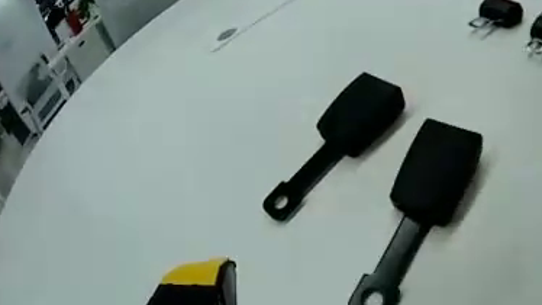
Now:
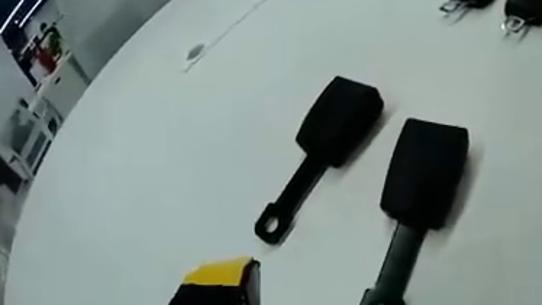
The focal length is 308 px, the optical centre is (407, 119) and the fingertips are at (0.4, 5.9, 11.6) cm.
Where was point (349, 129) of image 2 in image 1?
[370, 123]
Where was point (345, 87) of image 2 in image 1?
[370, 83]
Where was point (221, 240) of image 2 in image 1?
[227, 211]
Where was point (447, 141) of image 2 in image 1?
[461, 144]
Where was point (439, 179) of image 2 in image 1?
[449, 179]
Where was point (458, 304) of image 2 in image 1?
[453, 300]
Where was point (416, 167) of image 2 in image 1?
[429, 166]
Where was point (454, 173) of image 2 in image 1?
[465, 175]
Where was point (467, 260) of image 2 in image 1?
[469, 259]
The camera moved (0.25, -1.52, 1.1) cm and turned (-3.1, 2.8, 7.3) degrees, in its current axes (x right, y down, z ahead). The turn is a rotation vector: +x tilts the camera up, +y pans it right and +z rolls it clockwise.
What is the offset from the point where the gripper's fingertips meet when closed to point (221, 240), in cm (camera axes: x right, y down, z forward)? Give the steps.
Match in image 1: (227, 211)
Lens distortion: too large to triangulate
Depth ≈ 21.8 cm
Right of the camera ≈ -16.3 cm
Down from the camera ≈ 10.6 cm
From the fingertips = (right, down, depth) - fingertips = (-16.3, 10.6, 21.8) - (0.4, 5.9, 11.6) = (-16.7, 4.7, 10.2) cm
Between the fingers? no
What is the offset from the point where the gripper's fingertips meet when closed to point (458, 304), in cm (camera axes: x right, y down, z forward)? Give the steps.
Match in image 1: (453, 300)
Lens distortion: too large to triangulate
Depth ≈ 17.4 cm
Right of the camera ≈ 3.4 cm
Down from the camera ≈ 12.1 cm
From the fingertips = (right, down, depth) - fingertips = (3.4, 12.1, 17.4) - (0.4, 5.9, 11.6) = (3.0, 6.2, 5.8) cm
Between the fingers? no
